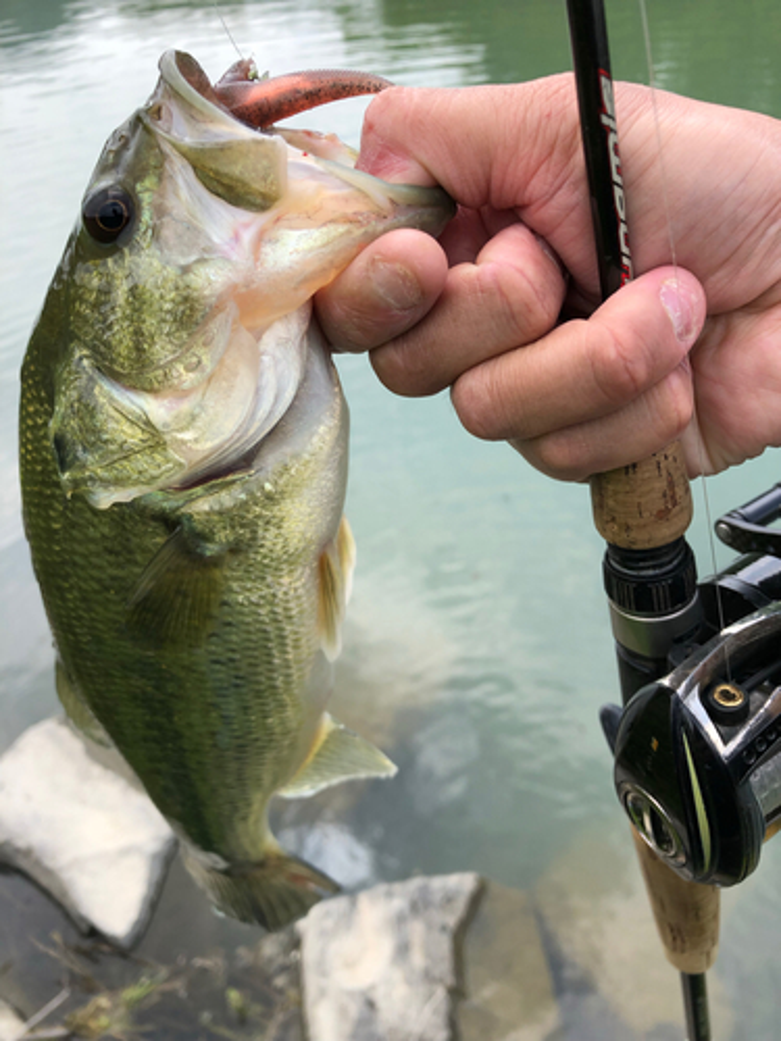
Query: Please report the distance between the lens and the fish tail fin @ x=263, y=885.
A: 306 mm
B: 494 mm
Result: B
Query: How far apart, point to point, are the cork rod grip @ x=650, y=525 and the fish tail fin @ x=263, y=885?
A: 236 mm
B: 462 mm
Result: A
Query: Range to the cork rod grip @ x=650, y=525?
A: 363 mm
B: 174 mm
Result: A
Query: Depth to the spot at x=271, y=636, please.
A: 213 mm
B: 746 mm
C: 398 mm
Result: C
